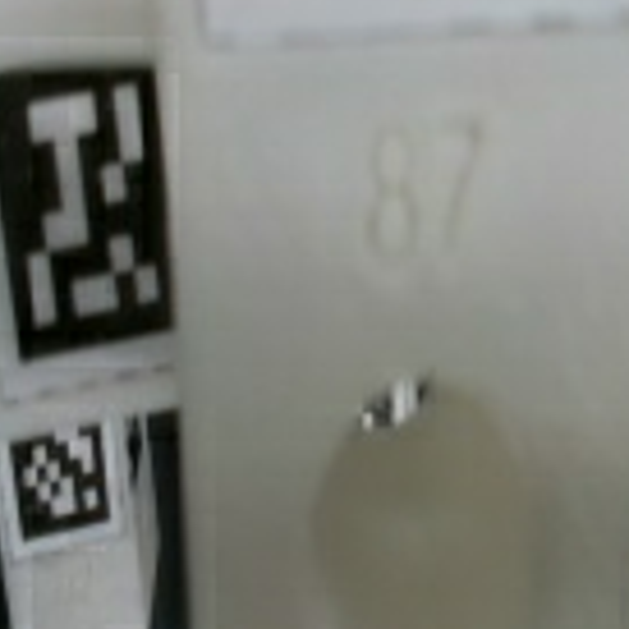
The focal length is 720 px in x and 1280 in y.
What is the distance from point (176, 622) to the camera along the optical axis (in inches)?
8.26

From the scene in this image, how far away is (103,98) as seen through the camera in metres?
0.084

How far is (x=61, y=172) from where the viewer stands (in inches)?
3.36

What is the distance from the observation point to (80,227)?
0.284 feet

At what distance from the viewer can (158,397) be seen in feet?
0.296

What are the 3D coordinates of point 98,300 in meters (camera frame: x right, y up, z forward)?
(-0.026, 0.001, 0.088)

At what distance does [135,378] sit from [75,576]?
0.094 metres

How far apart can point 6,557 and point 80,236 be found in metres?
0.101

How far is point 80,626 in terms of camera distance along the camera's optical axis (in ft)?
0.570

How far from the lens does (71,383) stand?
3.53 inches

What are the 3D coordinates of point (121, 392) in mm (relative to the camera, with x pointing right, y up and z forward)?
(-24, -5, 90)

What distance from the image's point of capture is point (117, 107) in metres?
0.084

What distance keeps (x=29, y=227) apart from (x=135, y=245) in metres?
0.012

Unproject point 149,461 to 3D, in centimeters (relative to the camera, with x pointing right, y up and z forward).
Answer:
(-4.4, -2.2, 19.6)

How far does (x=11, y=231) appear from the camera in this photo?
0.284 feet
